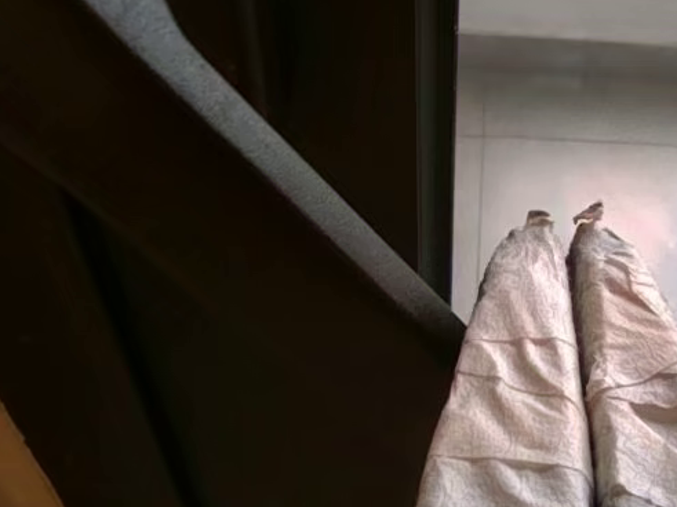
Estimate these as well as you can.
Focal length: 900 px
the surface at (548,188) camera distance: 5.7 ft
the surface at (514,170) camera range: 5.8 ft
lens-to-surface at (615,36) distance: 6.1 ft
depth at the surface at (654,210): 5.5 ft
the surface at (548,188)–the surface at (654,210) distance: 0.7 ft
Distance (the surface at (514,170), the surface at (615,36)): 1.3 ft
